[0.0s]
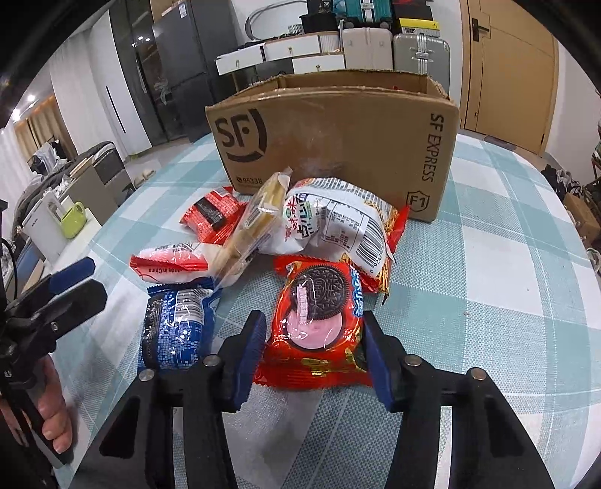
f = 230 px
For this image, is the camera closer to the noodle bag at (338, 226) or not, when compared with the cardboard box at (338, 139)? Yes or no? Yes
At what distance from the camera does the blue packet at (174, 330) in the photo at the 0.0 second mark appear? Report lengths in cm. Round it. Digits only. 13
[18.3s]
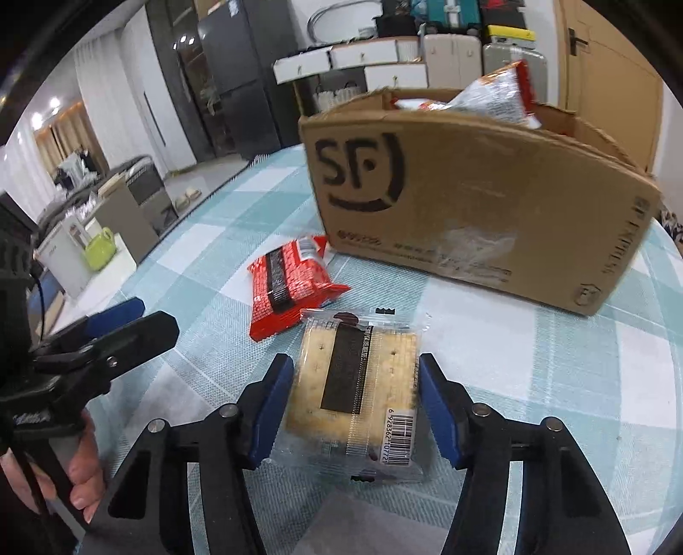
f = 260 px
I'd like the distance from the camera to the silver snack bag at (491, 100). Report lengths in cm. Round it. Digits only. 11
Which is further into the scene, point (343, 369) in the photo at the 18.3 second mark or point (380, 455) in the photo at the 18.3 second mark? point (343, 369) in the photo at the 18.3 second mark
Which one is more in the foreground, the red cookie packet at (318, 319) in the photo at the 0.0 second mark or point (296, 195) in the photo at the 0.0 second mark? red cookie packet at (318, 319) in the photo at the 0.0 second mark
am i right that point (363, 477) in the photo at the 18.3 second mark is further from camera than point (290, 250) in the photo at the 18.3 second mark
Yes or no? No
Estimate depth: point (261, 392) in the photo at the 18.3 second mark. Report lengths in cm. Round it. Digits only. 8
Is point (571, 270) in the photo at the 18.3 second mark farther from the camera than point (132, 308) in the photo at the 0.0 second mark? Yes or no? No
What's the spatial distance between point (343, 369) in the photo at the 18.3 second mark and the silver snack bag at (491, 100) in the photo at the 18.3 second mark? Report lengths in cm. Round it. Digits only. 17
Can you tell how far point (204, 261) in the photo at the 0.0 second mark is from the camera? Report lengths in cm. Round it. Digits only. 14
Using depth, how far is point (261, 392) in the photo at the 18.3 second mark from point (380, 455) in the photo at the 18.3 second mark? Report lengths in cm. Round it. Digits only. 5
